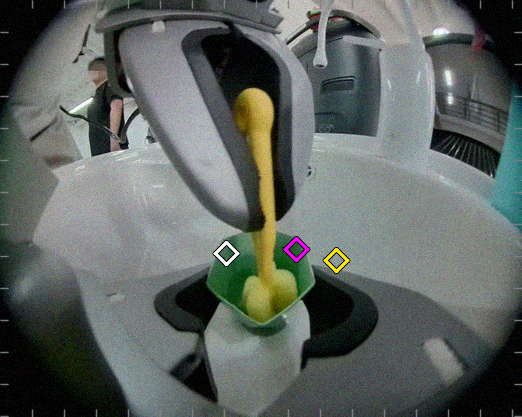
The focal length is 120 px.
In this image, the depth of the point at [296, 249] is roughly 0.097 m.
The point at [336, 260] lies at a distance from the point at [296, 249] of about 0.067 m.
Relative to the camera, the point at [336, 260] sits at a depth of 0.122 m.
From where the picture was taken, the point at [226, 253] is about 0.087 m away.
